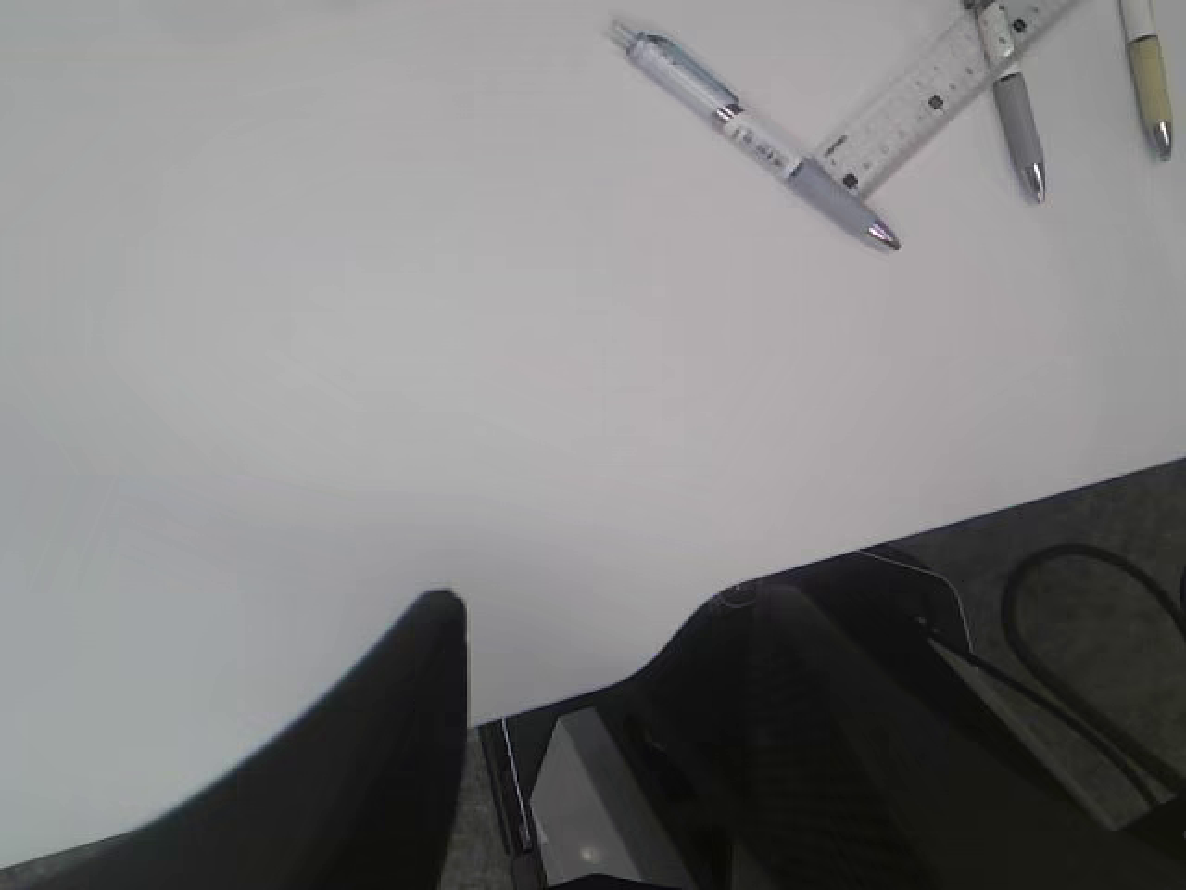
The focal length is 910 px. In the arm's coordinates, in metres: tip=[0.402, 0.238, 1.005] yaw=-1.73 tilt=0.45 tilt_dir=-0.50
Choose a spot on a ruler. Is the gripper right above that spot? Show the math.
Ruler: at (953, 73)
Spot straight below the gripper: (505, 531)
Gap right in the image ≈ 0.188 m
Gap up in the image ≈ 0.193 m
Image right, in the arm's axes = (cos(yaw), sin(yaw)) = (cos(-1.73), sin(-1.73)) = (-0.159, -0.987)
Image up, in the arm's axes = (-sin(yaw), cos(yaw)) = (0.987, -0.159)
Move = gap right * image right + gap up * image up = 0.188 * (-0.159, -0.987) + 0.193 * (0.987, -0.159) = (0.161, -0.216) m
New position = tip + move = (0.402, 0.238) + (0.161, -0.216) = (0.563, 0.022) m
Length of the move = sqrt(0.161^2 + (-0.216)^2) = 0.269 m
Lined up (within 0.02 m)? 0.269 >= 0.02, so no
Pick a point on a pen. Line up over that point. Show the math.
Pen: at (656, 56)
Spot straight below the gripper: (505, 531)
Gap right in the image ≈ 0.058 m
Gap up in the image ≈ 0.190 m
Image right, in the arm's axes = (cos(yaw), sin(yaw)) = (cos(-1.73), sin(-1.73)) = (-0.159, -0.987)
Image up, in the arm's axes = (-sin(yaw), cos(yaw)) = (0.987, -0.159)
Move = gap right * image right + gap up * image up = 0.058 * (-0.159, -0.987) + 0.190 * (0.987, -0.159) = (0.178, -0.087) m
New position = tip + move = (0.402, 0.238) + (0.178, -0.087) = (0.580, 0.151) m
Length of the move = sqrt(0.178^2 + (-0.087)^2) = 0.198 m
Lined up before moving (within 0.02 m)? 0.198 >= 0.02, so no
